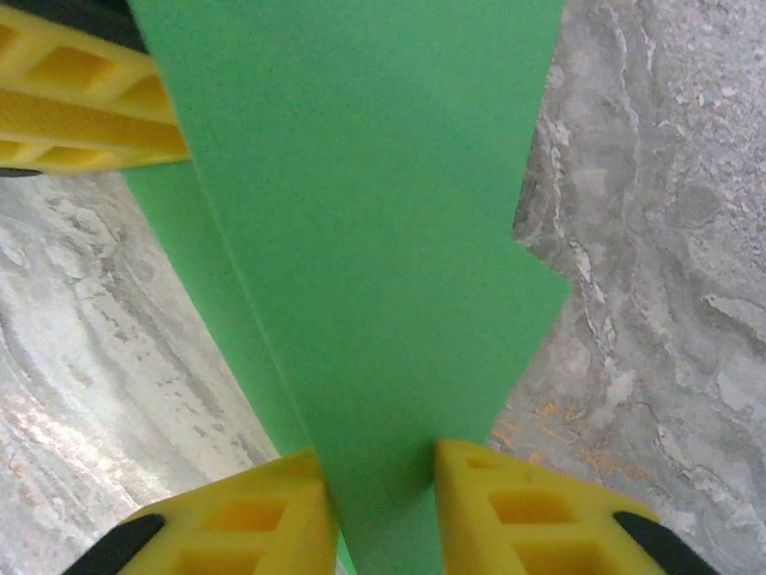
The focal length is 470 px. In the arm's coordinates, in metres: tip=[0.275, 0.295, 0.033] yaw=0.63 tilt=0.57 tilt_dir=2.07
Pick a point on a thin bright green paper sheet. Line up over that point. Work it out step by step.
Thin bright green paper sheet: at (376, 312)
Spot straight below the gripper: (389, 465)
Gap right in the picture ~ -0.003 m
Gap up in the picture ~ 0.030 m
Picture right, in the arm's axes = (cos(yaw), sin(yaw)) = (cos(0.63), sin(0.63)) = (0.808, 0.589)
Picture up, in the arm's axes = (-sin(yaw), cos(yaw)) = (-0.589, 0.808)
Move = gap right * picture right + gap up * picture up = -0.003 * (0.808, 0.589) + 0.030 * (-0.589, 0.808) = (-0.020, 0.022) m
New position = tip + move = (0.275, 0.295) + (-0.020, 0.022) = (0.255, 0.317) m
Distance to move = sqrt((-0.020)**2 + 0.022**2) = 0.030 m
Lined up to begin with (within 0.02 m)? 0.030 >= 0.02, so no
